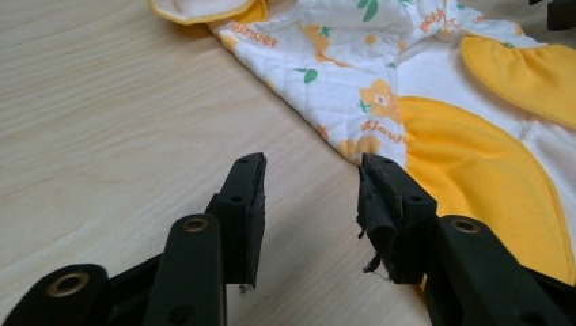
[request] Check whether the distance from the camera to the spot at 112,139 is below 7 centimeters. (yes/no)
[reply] No.
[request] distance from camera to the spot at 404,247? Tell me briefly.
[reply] From where the picture was taken, the spot at 404,247 is about 7.4 centimeters away.
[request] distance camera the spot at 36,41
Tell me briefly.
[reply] Relative to the camera, the spot at 36,41 sits at a depth of 16.6 centimeters.
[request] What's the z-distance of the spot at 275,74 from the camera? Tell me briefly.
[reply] The spot at 275,74 lies at roughly 16.9 centimeters from the camera.
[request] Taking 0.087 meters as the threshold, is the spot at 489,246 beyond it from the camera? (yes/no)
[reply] No.
